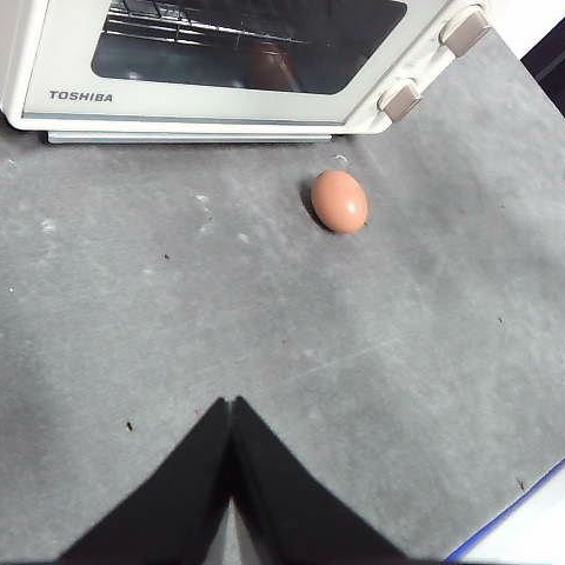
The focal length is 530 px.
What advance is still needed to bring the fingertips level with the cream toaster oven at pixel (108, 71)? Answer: 25 cm more.
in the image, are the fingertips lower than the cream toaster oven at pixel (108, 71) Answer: Yes.
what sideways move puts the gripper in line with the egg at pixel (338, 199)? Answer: Roughly 9 cm to the right for the egg at pixel (338, 199).
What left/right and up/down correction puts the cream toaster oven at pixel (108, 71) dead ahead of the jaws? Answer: Move the gripper 8 cm to the left and 8 cm up.
